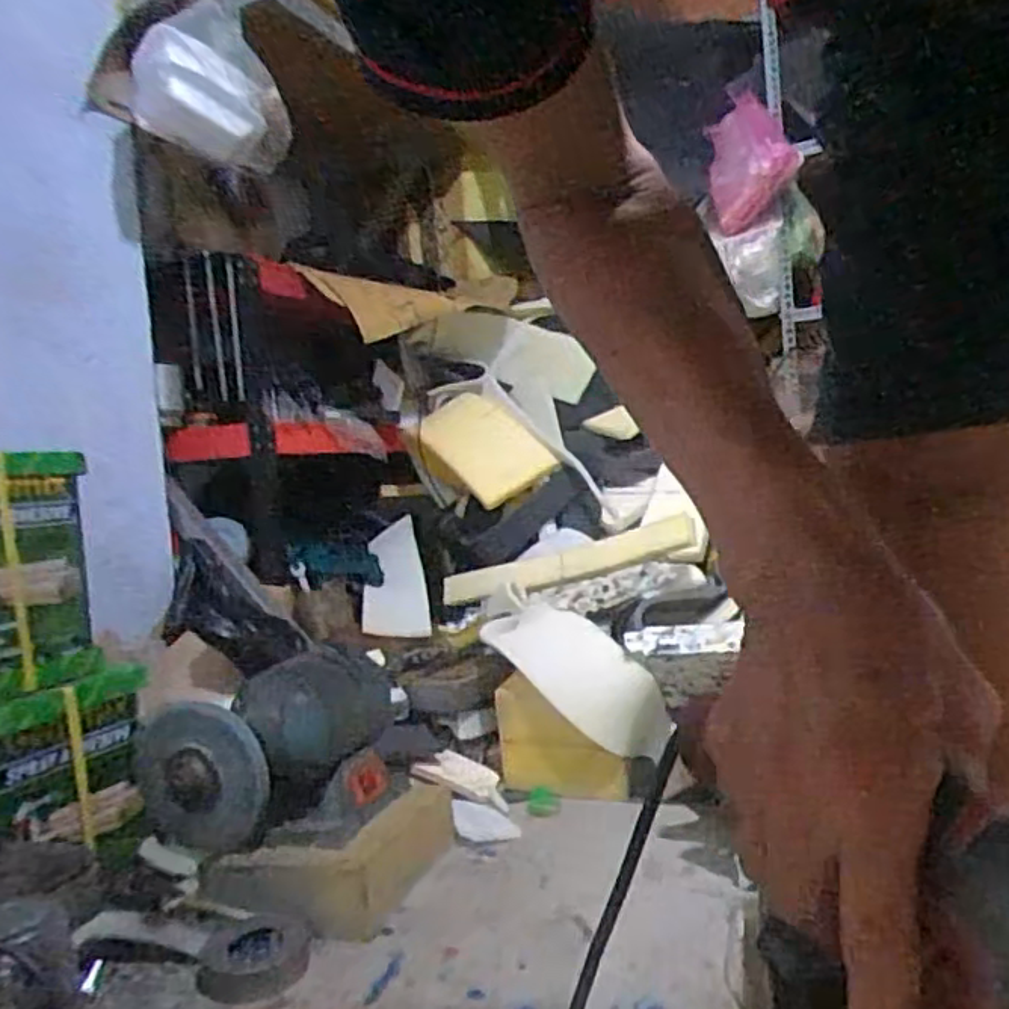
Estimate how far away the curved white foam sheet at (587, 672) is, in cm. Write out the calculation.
Edge pixels: (507, 615), (659, 755)
Real span ≈ 33.8 cm
Span in pixels = sqrt((659 - 507)^2 + (755 - 615)^2) = 207 px
Focal length ≈ 850 px
Depth = focal length * real span / span in pixels = 850 * 33.8 / 207 = 138.8 cm
